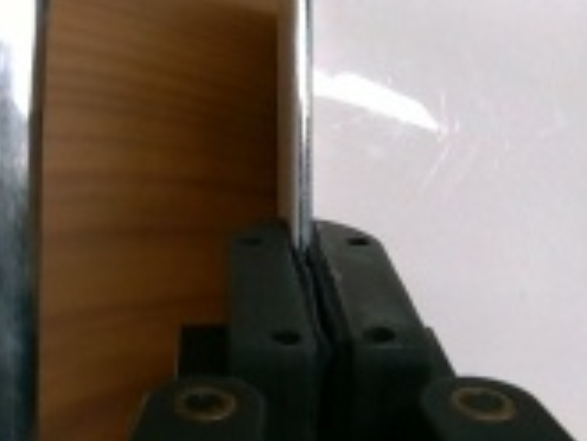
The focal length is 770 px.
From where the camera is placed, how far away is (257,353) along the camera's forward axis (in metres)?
0.079

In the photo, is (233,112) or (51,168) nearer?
(51,168)

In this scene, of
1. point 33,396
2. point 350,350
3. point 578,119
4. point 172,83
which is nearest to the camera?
point 350,350

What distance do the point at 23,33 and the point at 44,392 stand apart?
5.7 cm

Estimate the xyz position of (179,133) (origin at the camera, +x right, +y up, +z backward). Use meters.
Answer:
(-0.020, 0.015, -0.136)

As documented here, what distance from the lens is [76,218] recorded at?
0.122m

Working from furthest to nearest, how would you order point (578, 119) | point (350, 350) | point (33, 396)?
point (578, 119)
point (33, 396)
point (350, 350)

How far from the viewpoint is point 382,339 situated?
0.083 m

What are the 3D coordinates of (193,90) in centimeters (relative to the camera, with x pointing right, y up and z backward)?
(-1.8, 2.3, -13.9)

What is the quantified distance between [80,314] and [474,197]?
7.9cm

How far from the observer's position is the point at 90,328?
12.0 centimetres

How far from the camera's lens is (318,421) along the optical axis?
0.083 metres

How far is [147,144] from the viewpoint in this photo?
0.132 meters

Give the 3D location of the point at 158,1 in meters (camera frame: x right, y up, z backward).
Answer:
(-0.024, 0.038, -0.139)

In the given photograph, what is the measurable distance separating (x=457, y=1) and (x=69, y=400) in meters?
0.108

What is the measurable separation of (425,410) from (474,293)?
0.267ft

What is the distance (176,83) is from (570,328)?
3.71 inches

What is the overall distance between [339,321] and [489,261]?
0.075 metres

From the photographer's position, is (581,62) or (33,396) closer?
(33,396)

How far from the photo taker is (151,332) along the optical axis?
125mm

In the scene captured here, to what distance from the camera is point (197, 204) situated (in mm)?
135

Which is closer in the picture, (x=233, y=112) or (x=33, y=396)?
(x=33, y=396)

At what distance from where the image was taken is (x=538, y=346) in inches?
6.15
